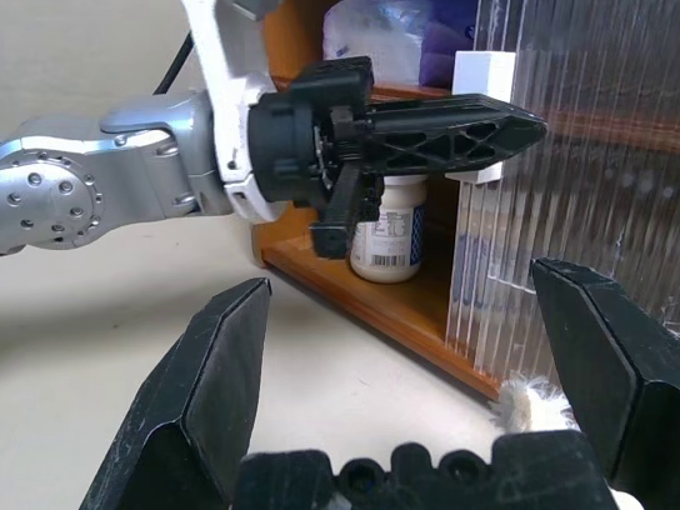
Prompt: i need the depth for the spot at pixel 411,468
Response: roughly 0.061 m

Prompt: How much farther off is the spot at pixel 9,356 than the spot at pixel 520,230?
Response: roughly 0.049 m

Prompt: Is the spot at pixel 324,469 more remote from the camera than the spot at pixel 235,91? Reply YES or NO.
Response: NO

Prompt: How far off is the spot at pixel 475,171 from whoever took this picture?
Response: roughly 0.216 m

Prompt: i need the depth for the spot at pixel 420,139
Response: roughly 0.190 m

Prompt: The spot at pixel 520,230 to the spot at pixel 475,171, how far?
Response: roughly 0.046 m

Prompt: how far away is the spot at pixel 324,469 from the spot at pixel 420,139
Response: roughly 0.151 m

